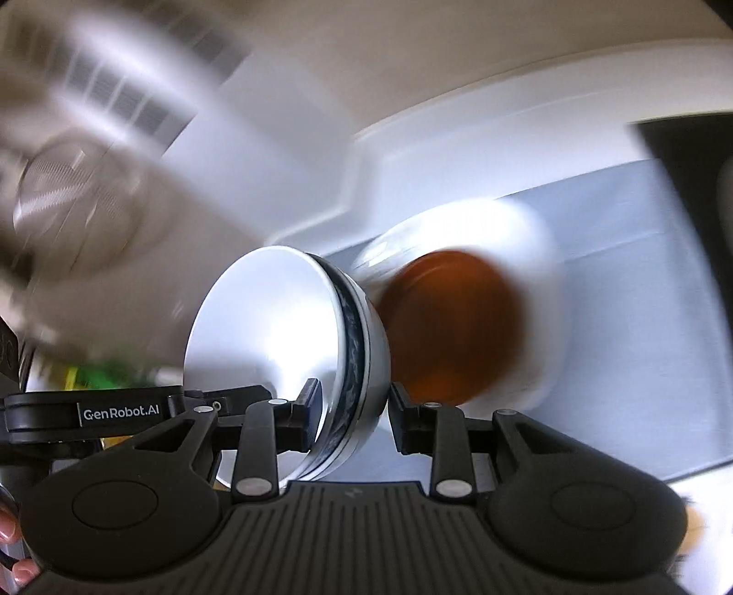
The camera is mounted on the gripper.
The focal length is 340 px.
pixel (154, 162) farther than pixel (568, 307) by: 9.7 centimeters.
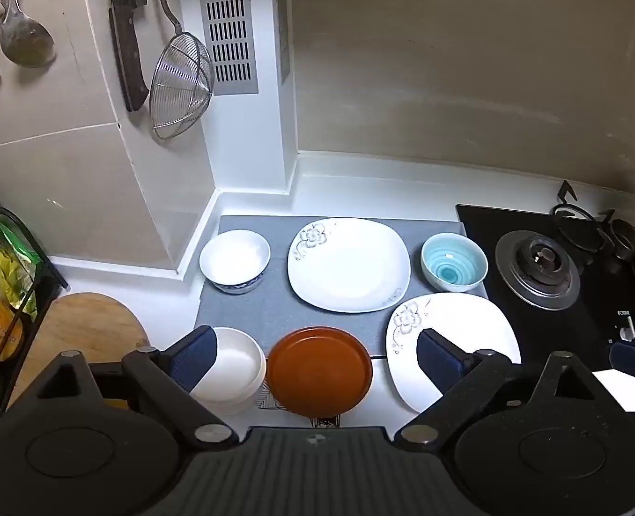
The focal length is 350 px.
pixel (234, 74) farther than pixel (564, 478) by: 46.3 centimeters.
